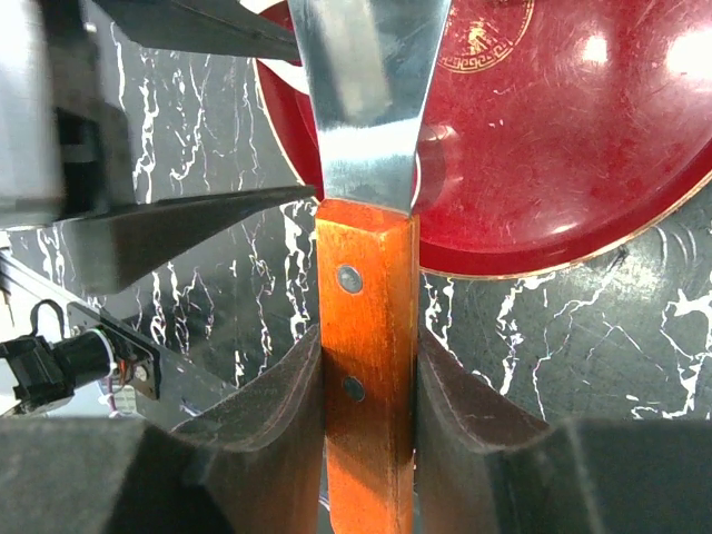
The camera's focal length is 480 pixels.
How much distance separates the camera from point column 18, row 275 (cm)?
approx. 76 cm
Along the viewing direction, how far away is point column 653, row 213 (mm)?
approx. 220 mm
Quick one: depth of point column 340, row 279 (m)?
approx. 0.11 m
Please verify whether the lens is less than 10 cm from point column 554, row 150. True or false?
false
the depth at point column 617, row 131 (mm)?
approx. 236 mm
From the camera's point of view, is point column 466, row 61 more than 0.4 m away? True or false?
false
